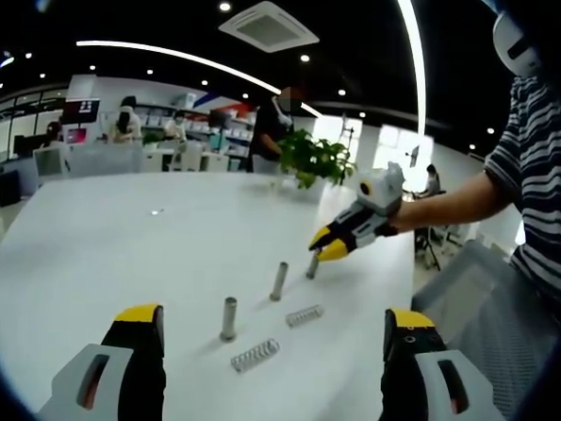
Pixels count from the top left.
Less than 8 cm from the camera: is that where the pins at pixel 230,317 is? True or false?
Answer:
false
Is pixel 427,257 nearer to the camera than pixel 305,69, or the other way round?
Answer:
pixel 427,257
Which lies at the greater depth: pixel 186,178 or pixel 394,232?
Answer:
pixel 186,178
Pixel 367,331 or pixel 442,180, farther from camera?
Answer:
pixel 442,180
Work out how far pixel 394,232 is from the pins at pixel 230,317. Use centimeters. Digits only.
Answer:
29
So how far is pixel 189,144 from pixel 442,180 in centimeters? Digits only.
Answer:
512
distance from camera to pixel 189,144 in centimeters? Digits only.
Answer:
252
